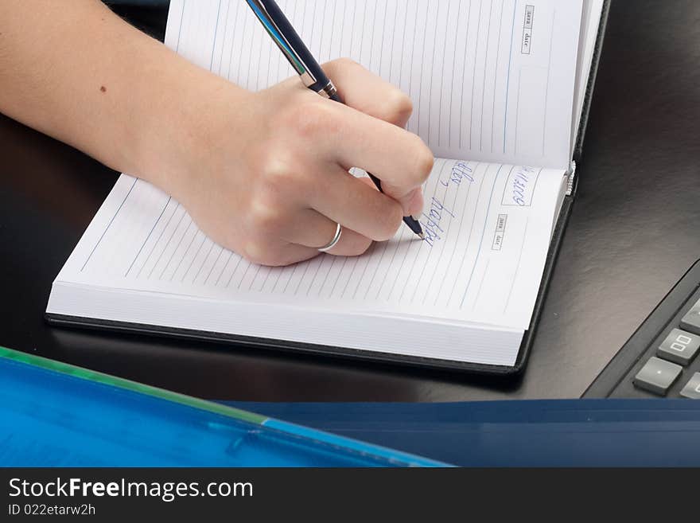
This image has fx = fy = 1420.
What is the depth value of the calculator key located at (657, 376) in centimeters? Round it. Digits only. 47
